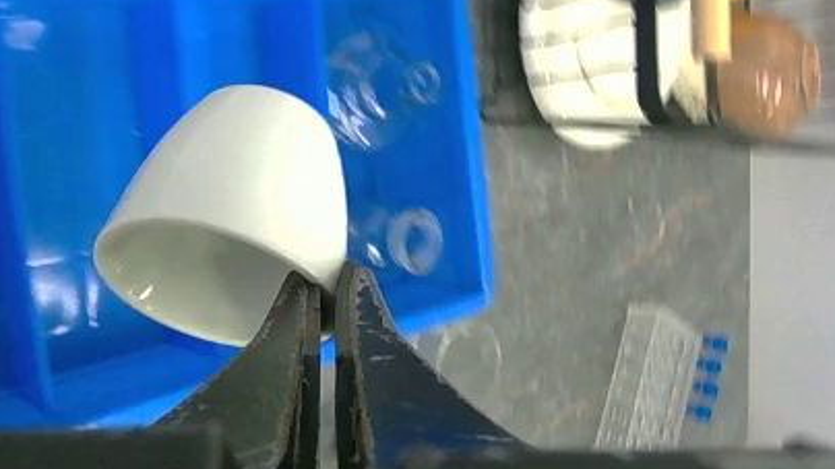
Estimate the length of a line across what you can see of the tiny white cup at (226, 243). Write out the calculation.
Actual size ≈ 5.0 cm
Edges: (176, 328), (309, 106)
Size in pixels = √((309 − 176)² + (328 − 106)²) = 259 px
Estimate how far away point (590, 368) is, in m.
0.677
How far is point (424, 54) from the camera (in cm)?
48.0
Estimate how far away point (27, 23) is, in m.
0.387
